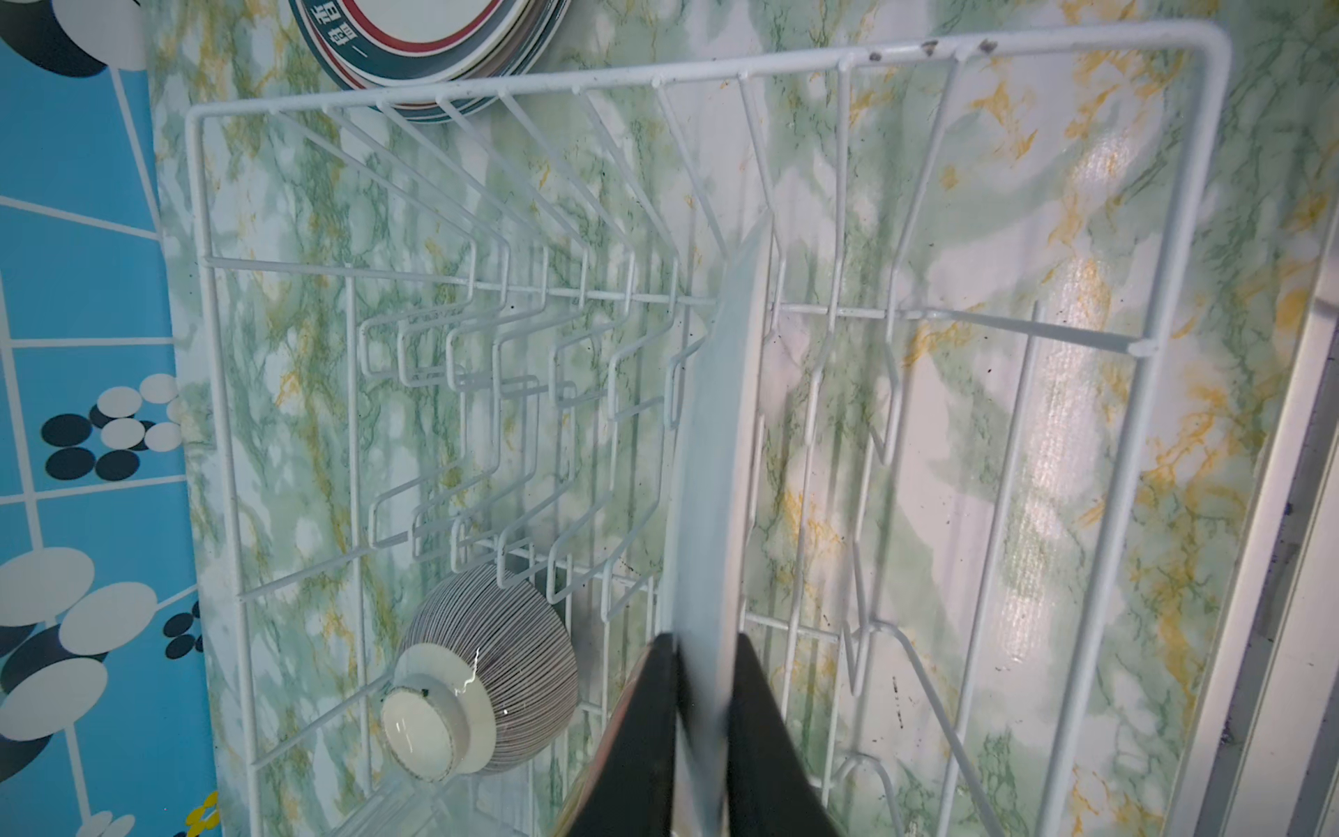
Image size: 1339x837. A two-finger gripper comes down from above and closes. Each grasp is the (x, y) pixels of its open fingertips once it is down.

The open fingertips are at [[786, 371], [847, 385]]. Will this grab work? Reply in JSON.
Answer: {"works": true}

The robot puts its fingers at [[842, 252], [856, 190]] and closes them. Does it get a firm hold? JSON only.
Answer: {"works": false, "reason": "blocked"}

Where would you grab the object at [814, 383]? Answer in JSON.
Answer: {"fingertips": [[796, 362], [841, 376]]}

